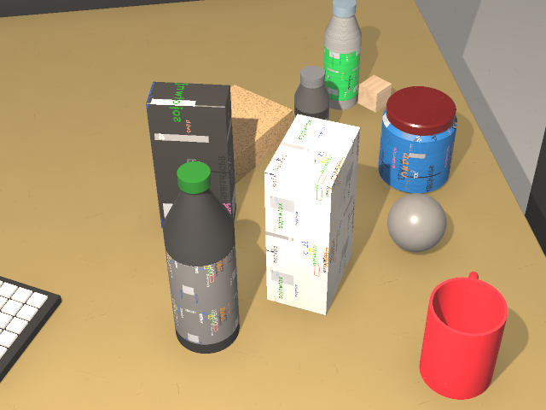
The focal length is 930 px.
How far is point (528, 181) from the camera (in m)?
2.320
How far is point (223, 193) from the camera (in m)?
1.045
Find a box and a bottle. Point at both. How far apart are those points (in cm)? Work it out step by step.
Box: at (310, 212), depth ≈ 89.7 cm
Bottle: at (201, 264), depth ≈ 86.4 cm
Gap across the image ≈ 11.4 cm
Depth gap = 89.7 - 86.4 = 3.3 cm
Distance = √(gap across the image² + depth gap²) = √(11.4² + 3.3²) = 11.9 cm
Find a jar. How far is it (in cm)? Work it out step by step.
Pixel: (417, 139)
Opposite edges: (380, 136), (453, 142)
Size in the image = √((453 - 380)² + (142 - 136)²) = 73 px
True size ≈ 8.6 cm
Depth = focal length × true size / size in the image = 930 × 8.6 / 73 = 109.6 cm
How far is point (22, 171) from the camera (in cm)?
117.1
